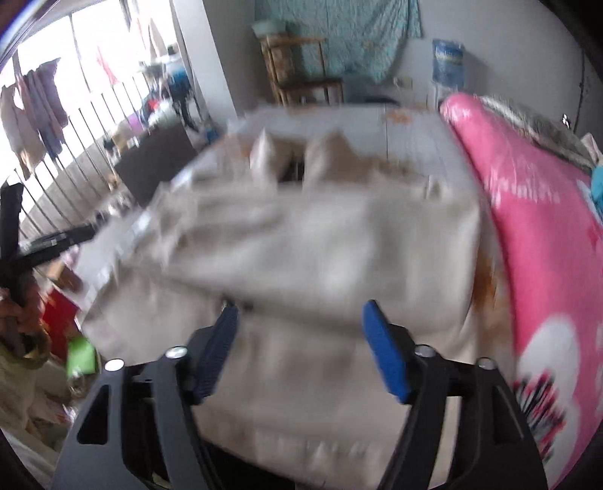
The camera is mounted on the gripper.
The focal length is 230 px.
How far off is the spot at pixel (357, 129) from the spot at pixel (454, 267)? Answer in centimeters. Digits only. 39.2
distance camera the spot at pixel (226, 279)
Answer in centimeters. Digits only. 24.7
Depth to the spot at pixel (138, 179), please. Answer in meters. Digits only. 1.233
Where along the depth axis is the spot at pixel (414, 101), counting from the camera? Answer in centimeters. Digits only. 144.9
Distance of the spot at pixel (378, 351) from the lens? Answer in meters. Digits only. 0.087
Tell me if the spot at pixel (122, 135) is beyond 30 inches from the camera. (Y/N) Y.
